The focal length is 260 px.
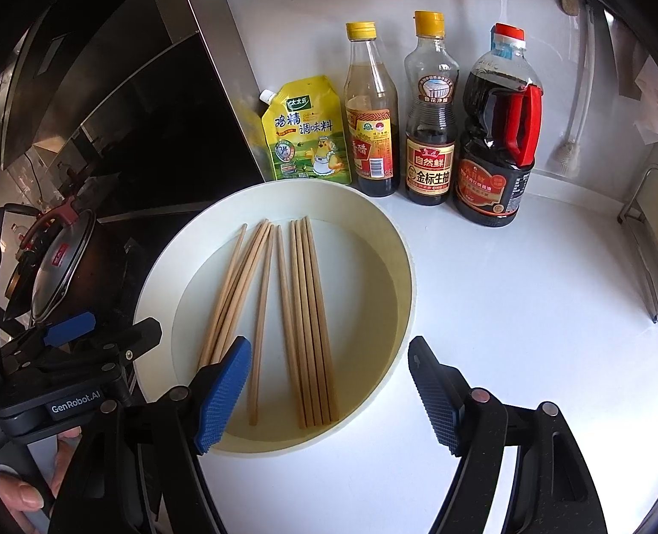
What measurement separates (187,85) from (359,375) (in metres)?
0.405

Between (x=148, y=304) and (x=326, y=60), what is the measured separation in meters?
0.384

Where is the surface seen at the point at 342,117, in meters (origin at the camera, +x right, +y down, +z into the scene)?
(0.019, -0.215, 0.333)

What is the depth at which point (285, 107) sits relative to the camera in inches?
13.24

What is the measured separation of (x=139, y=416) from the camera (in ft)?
0.184

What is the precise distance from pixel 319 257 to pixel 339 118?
20.8cm

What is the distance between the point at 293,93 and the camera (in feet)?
1.061

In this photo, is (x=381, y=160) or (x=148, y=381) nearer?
(x=148, y=381)

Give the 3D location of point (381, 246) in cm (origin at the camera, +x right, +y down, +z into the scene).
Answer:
(5.4, -2.1, 26.9)

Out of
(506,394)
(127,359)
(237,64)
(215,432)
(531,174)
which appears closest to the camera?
(215,432)

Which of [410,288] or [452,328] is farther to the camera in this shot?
[452,328]

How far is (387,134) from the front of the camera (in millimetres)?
284

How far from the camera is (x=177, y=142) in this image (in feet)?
1.106

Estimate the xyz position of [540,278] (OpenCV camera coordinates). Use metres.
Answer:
(0.262, 0.011, 0.247)

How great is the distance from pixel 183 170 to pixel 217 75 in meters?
0.201

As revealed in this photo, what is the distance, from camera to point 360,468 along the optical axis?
0.596 ft

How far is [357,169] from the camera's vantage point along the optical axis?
34.8 cm

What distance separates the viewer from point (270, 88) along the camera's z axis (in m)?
0.325

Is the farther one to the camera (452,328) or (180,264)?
(180,264)

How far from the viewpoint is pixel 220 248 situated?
33.7 centimetres

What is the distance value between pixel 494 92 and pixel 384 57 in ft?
0.488

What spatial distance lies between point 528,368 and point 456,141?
27.3 cm

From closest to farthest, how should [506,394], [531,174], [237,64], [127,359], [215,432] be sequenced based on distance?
[215,432] → [127,359] → [506,394] → [237,64] → [531,174]
